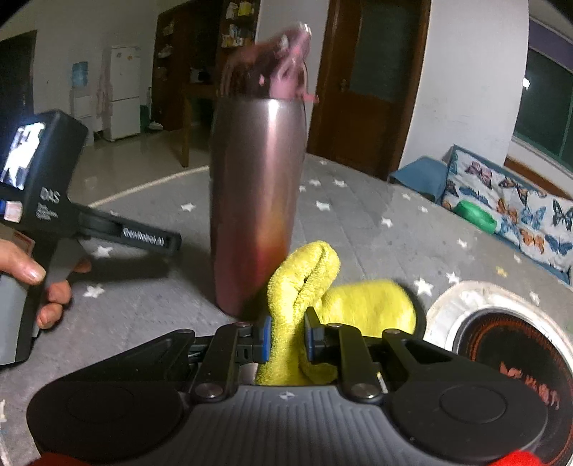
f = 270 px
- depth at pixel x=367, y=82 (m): 2.01
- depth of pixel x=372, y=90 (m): 2.02
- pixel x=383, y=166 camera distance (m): 2.25
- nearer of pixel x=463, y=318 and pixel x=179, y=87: pixel x=463, y=318
